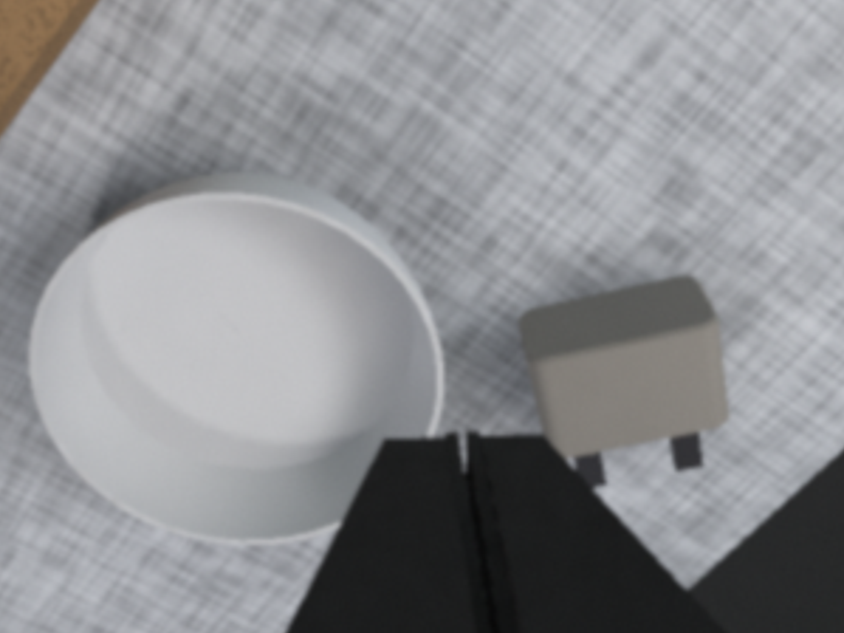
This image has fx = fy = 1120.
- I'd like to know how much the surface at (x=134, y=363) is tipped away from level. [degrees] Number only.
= 0
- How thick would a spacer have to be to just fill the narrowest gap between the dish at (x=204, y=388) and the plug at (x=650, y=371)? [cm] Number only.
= 1.8
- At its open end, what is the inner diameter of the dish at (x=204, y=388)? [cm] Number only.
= 8.3
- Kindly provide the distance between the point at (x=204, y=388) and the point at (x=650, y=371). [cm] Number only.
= 10.0
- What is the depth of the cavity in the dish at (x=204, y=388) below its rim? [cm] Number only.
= 2.1
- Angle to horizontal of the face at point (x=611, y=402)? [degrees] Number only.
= 0
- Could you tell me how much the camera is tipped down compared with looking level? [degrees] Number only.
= 61
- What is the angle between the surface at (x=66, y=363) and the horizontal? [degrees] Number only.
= 76
